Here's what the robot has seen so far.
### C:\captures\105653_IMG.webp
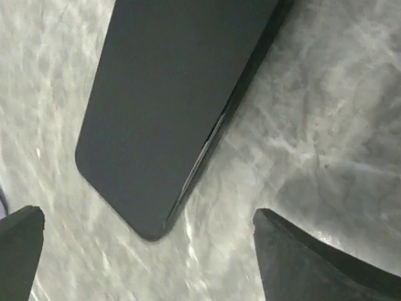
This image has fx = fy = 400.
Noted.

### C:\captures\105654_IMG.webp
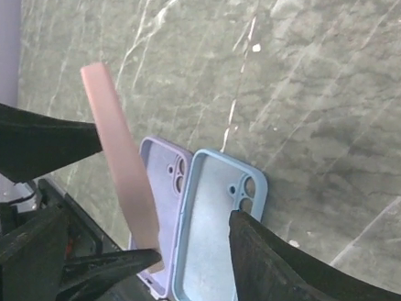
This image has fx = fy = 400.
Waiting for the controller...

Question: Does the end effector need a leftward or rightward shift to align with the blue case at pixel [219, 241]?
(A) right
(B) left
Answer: A

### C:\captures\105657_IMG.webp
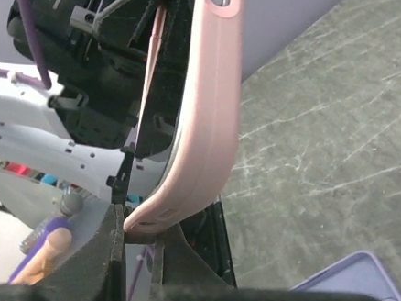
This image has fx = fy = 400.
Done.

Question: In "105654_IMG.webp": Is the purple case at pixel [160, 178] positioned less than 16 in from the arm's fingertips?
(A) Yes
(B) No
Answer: A

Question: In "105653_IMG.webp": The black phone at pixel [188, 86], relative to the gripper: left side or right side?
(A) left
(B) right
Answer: B

